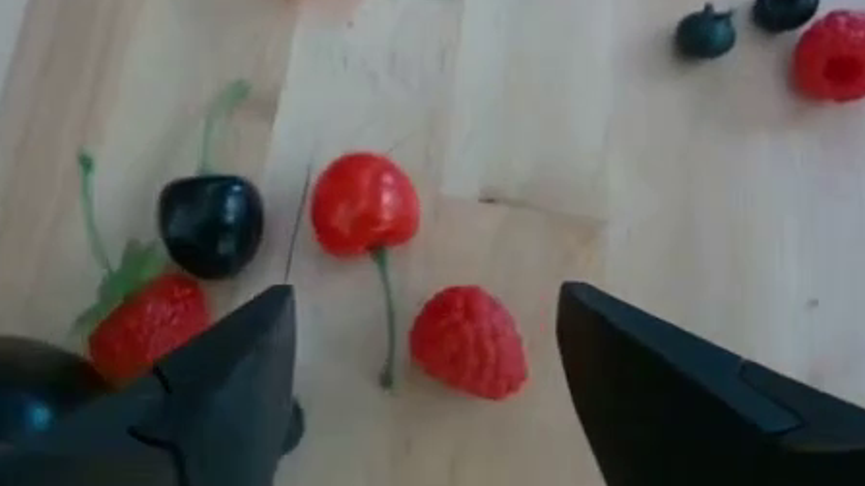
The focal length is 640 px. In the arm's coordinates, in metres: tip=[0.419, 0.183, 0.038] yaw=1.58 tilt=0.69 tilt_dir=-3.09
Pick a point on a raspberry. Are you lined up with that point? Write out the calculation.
Raspberry: at (467, 341)
Going straight down, the gripper lands at: (435, 344)
Error right in the image ≈ 0.007 m
Error up in the image ≈ 0.000 m
Image right, in the arm's axes = (cos(yaw), sin(yaw)) = (cos(1.58), sin(1.58)) = (-0.009, 1.000)
Image up, in the arm's axes = (-sin(yaw), cos(yaw)) = (-1.000, -0.009)
Move = error right × image right + error up × image up = 0.007 × (-0.009, 1.000) + 0.000 × (-1.000, -0.009) = (0.000, 0.007) m
Target = tip + move = (0.419, 0.183) + (0.000, 0.007) = (0.419, 0.190) m
Distance to move = √(0.000² + 0.007²) = 0.007 m
Lined up (within 0.02 m)? 0.007 < 0.02, so yes
